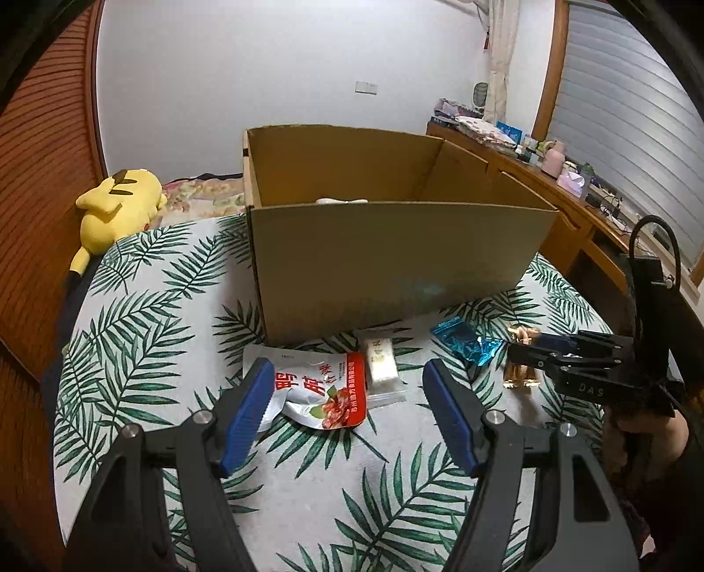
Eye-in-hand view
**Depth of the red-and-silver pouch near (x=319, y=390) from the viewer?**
Roughly 17.6 cm.

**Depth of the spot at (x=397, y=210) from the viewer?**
Roughly 15.0 cm.

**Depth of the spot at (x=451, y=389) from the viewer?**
Roughly 9.1 cm.

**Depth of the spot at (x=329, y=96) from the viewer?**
Roughly 153.6 cm.

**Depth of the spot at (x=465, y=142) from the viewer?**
Roughly 158.1 cm.

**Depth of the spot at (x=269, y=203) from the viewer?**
Roughly 35.1 cm.

